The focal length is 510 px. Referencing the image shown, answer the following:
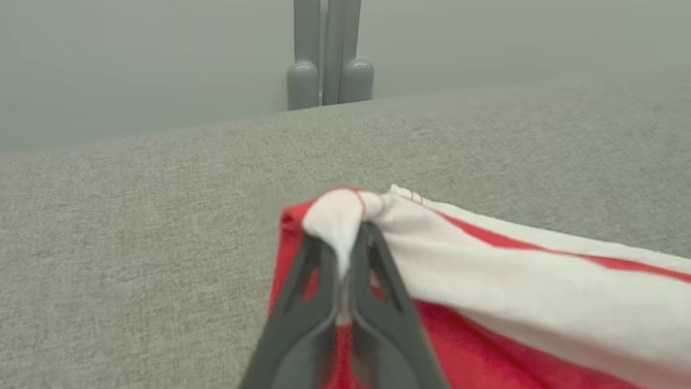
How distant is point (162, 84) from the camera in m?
0.581

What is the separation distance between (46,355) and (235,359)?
72mm

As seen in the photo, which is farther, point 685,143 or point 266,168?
point 685,143

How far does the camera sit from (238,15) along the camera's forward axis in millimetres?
559

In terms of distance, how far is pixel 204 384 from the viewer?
0.179 meters

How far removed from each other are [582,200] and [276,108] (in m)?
0.456

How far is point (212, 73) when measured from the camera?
0.594 m

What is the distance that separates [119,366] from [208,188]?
0.104 m

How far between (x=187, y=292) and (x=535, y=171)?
7.62 inches

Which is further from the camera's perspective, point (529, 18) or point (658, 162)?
point (529, 18)

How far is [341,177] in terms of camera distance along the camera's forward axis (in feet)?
0.881

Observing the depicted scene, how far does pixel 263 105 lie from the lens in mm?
644

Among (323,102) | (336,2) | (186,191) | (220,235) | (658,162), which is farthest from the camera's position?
(323,102)

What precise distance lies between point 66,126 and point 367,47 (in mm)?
371

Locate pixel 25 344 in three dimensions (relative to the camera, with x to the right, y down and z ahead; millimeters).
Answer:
(-124, 58, 187)

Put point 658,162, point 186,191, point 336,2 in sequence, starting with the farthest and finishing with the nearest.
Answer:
point 336,2 > point 658,162 > point 186,191

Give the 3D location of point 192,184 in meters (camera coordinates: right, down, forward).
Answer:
(-0.080, -0.006, 0.263)

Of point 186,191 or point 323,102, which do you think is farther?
point 323,102

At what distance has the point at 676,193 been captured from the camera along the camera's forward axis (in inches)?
10.73

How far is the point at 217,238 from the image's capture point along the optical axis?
23.2 cm

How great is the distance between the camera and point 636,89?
37.6cm

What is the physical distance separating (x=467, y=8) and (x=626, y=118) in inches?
13.61

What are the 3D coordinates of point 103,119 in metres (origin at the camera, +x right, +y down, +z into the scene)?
(-0.284, -0.090, 0.586)
